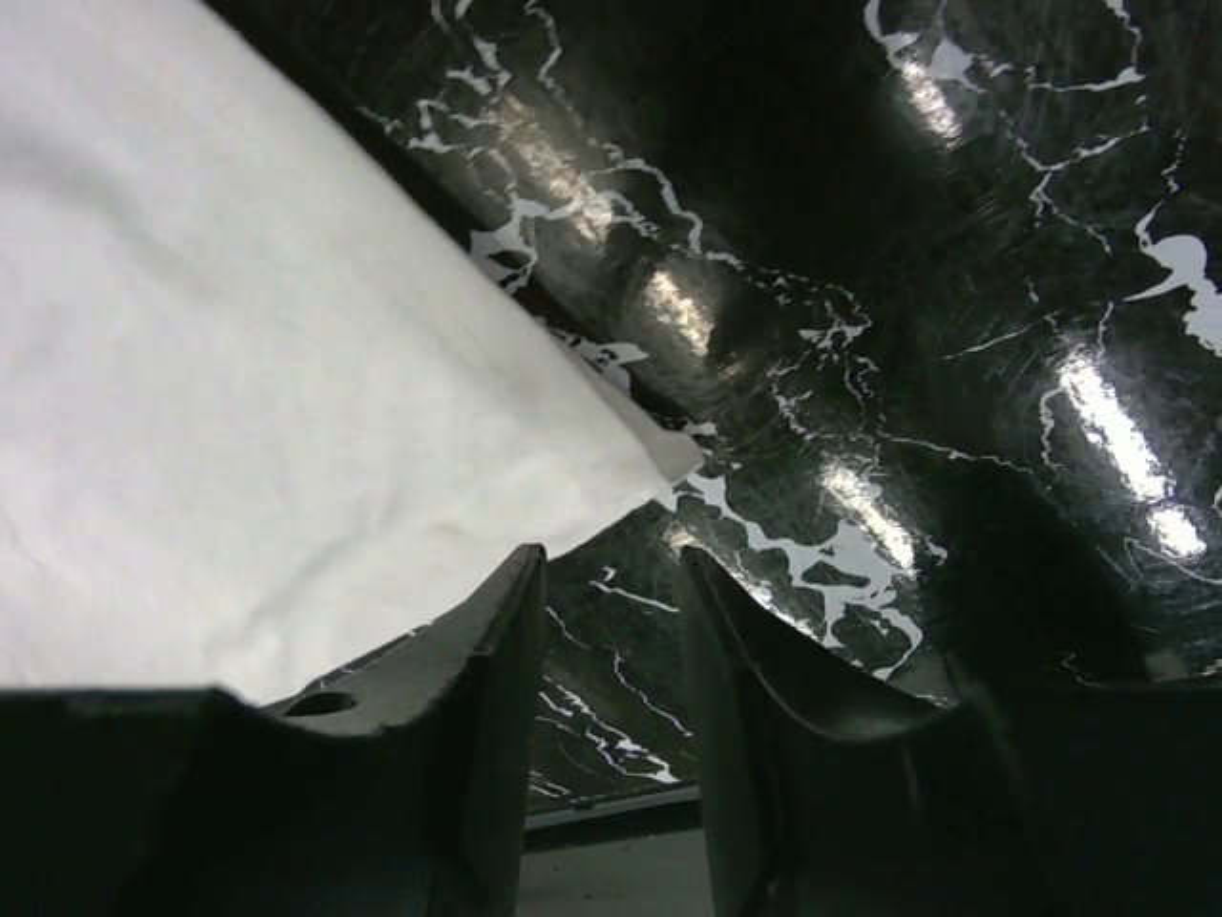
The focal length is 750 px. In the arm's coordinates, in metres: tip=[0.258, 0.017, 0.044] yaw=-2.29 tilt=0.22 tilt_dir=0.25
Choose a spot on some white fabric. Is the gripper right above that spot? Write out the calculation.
White fabric: at (287, 428)
Spot straight below the gripper: (637, 450)
Error right in the picture ≈ -0.091 m
Error up in the picture ≈ -0.007 m, after correcting for the viewing angle (in raw pixels, the point is above the landing spot)
Picture right, in the arm's axes = (cos(yaw), sin(yaw)) = (cos(-2.29), sin(-2.29)) = (-0.659, -0.752)
Picture up, in the arm's axes = (-sin(yaw), cos(yaw)) = (0.752, -0.659)
Move = error right · picture right + error up · picture up = -0.091 · (-0.659, -0.752) + (-0.007) · (0.752, -0.659) = (0.055, 0.073) m
New position = tip + move = (0.258, 0.017) + (0.055, 0.073) = (0.313, 0.090) m
Length of the move = √(0.055² + 0.073²) = 0.091 m
Lined up (within 0.02 m)? 0.091 ≥ 0.02, so no
